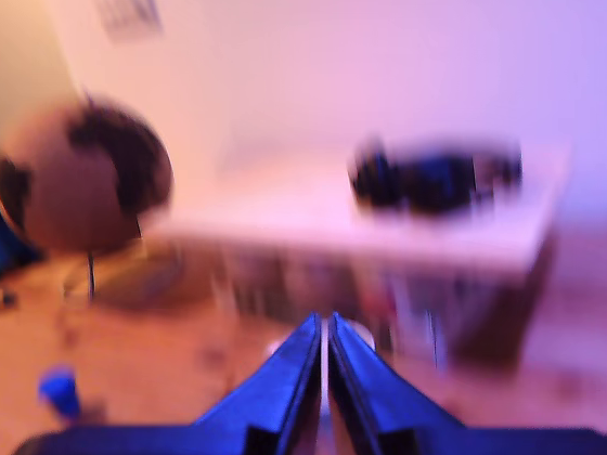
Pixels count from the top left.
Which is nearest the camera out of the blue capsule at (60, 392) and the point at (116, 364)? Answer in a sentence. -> Depth-wise, of the blue capsule at (60, 392) and the point at (116, 364), the nearer is the blue capsule at (60, 392).
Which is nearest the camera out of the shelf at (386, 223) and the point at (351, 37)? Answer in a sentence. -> Depth-wise, of the shelf at (386, 223) and the point at (351, 37), the nearer is the shelf at (386, 223).
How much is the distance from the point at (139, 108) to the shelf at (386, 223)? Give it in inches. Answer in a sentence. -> The actual distance between the point at (139, 108) and the shelf at (386, 223) is close to 29.7 inches.
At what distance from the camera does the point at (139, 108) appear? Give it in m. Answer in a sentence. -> The depth of the point at (139, 108) is 1.053 meters.
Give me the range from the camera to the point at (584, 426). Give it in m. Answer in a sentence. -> The point at (584, 426) is at a depth of 0.386 meters.
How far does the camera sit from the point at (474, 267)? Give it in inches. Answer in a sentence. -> The range from the camera to the point at (474, 267) is 15.5 inches.
